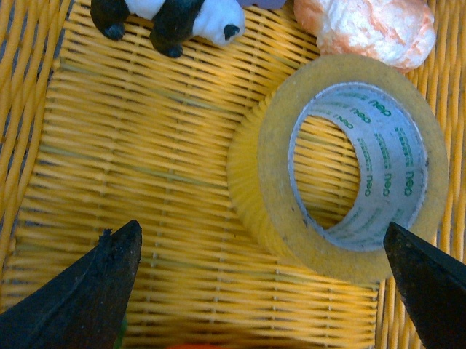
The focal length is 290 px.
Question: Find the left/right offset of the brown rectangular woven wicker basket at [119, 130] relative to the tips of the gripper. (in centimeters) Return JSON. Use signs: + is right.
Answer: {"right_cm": -7}

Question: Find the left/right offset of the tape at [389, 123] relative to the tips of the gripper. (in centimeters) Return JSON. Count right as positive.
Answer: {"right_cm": 8}

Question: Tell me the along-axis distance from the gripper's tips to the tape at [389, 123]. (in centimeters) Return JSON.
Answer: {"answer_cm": 7}

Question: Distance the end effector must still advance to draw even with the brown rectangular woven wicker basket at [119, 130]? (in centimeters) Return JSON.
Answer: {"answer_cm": 6}

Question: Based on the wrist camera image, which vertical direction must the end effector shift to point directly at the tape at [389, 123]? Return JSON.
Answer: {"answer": "up"}

